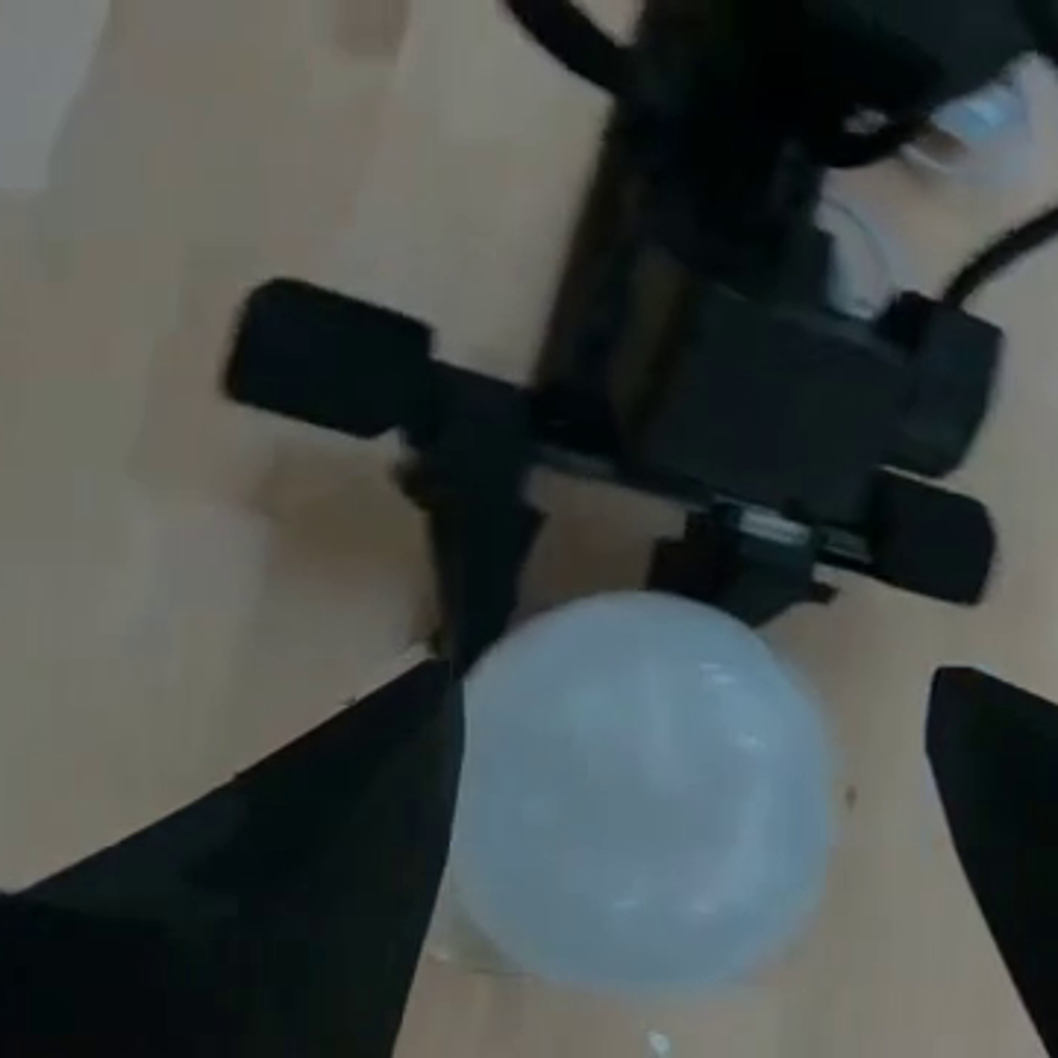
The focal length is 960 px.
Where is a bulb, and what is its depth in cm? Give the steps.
Pixel: (636, 777)
Endpoints: (629, 991), (664, 596)
Size in the image = √((664 − 629)² + (991 − 596)²) = 397 px
Physical size ≈ 6.7 cm
Depth = focal length × physical size ÷ size in the image = 960 × 6.7 ÷ 397 = 16.2 cm
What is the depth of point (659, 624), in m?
0.171
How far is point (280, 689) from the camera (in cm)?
26.5
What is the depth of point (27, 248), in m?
0.274
